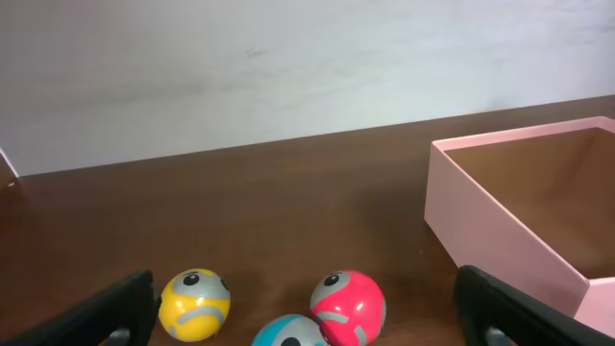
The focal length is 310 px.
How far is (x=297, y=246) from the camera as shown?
35.9 centimetres

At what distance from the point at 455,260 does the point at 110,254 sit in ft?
1.32

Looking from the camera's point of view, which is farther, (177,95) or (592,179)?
(177,95)

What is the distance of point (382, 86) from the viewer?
23.51 inches

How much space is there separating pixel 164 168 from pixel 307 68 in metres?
0.32

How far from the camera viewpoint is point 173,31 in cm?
52.3

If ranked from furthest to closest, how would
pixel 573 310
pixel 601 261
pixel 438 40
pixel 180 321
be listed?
pixel 438 40 → pixel 601 261 → pixel 180 321 → pixel 573 310

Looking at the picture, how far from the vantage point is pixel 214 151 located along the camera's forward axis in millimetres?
622

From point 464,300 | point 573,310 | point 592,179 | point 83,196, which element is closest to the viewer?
point 464,300

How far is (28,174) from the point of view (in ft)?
2.04

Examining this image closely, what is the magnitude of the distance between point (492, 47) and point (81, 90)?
759 millimetres

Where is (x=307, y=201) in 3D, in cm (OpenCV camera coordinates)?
(-0.1, 3.8, 43.6)

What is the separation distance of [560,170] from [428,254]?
0.625 feet

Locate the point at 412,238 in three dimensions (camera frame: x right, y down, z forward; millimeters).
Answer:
(116, 73, 349)

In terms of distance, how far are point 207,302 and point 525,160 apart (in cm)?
35.9

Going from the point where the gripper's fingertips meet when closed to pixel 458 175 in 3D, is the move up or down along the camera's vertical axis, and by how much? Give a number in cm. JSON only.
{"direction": "up", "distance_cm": 3.2}

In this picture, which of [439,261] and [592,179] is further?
[592,179]

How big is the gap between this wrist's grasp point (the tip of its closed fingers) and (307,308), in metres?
0.21

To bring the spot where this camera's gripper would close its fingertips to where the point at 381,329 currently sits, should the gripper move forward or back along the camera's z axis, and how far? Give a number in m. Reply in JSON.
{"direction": "forward", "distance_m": 0.142}

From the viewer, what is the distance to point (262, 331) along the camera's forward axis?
0.21 meters

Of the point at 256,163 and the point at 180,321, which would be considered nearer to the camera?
the point at 180,321

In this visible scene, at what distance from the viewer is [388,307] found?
0.912ft

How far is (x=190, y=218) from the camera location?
431mm

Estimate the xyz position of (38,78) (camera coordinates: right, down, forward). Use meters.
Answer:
(-0.472, -0.167, 0.539)

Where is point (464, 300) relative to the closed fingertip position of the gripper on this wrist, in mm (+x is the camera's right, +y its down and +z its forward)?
(46, 3, -5)

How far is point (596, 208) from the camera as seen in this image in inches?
13.46

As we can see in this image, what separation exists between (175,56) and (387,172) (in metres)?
0.41
